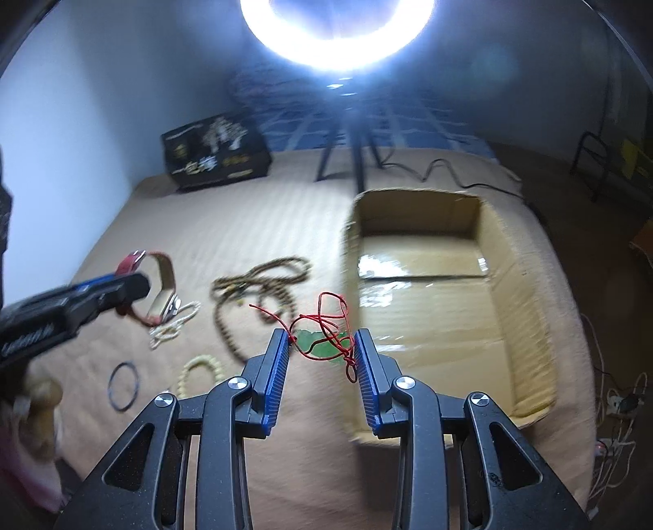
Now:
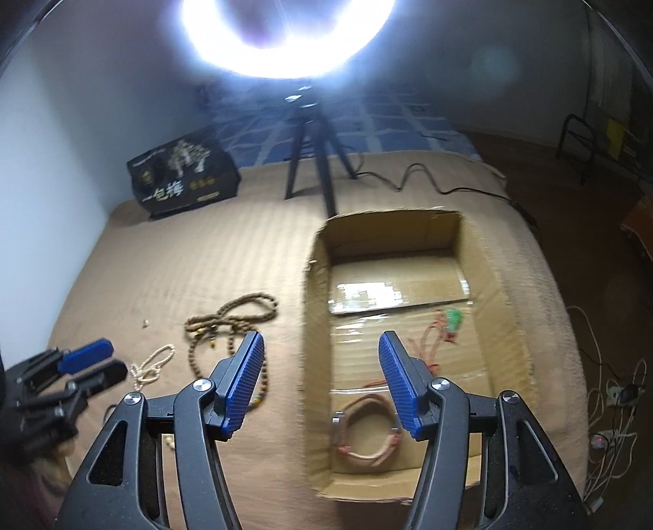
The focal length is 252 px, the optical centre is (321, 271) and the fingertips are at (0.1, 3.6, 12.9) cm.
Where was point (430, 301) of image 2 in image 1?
[452, 273]
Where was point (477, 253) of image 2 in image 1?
[496, 232]
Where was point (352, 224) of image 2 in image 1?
[385, 199]
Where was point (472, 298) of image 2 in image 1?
[490, 275]
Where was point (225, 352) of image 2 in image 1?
[254, 311]
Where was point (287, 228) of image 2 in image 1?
[318, 205]
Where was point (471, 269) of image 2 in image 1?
[489, 248]
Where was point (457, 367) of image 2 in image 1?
[476, 334]
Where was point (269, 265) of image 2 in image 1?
[302, 235]
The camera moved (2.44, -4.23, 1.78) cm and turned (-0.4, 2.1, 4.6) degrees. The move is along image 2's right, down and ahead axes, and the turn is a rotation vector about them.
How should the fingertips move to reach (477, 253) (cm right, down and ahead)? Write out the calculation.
Same point in image 1: (496, 232)
Lens distortion: too large to triangulate
Depth ≈ 22.2 cm
Right of the camera ≈ 16.0 cm
Down from the camera ≈ -1.8 cm
From the fingertips = (right, down, depth) - fingertips = (16.0, -1.8, 22.2) - (0.1, 3.6, 12.9) = (15.9, -5.4, 9.3) cm
Between the fingers? no
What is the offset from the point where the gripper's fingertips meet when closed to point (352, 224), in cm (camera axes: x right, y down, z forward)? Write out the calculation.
Same point in image 1: (385, 199)
Lens distortion: too large to triangulate
Depth ≈ 27.0 cm
Right of the camera = (x - centre x) · depth / focal length = (352 - 321) · 27.0 / 252 = 3.3 cm
Down from the camera = (y - centre y) · depth / focal length = (224 - 271) · 27.0 / 252 = -5.0 cm
From the fingertips = (right, down, depth) - fingertips = (3.3, -5.0, 27.0) - (0.1, 3.6, 12.9) = (3.2, -8.6, 14.1) cm
Between the fingers? no
